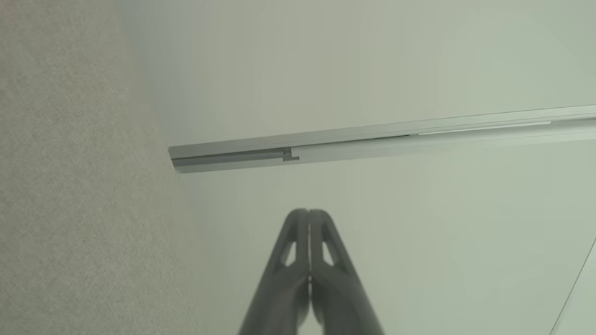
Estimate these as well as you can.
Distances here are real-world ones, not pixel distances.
Report the point-to-point distance between the spot at pixel (141,93) and the spot at pixel (144,189). Reply in plain English. Roughly 10.2 centimeters in a straight line.
Compute the depth of the spot at pixel (464,105) in camera coordinates. Reply in plain English. It's about 68.4 centimeters away.
Distance of the spot at pixel (144,189) from the lens? Reply in plain English. About 33.1 centimeters.
How far apart, point to point, are the spot at pixel (535,234) and the spot at pixel (212,111)? Reply in plain English. Looks like 81.3 centimeters.
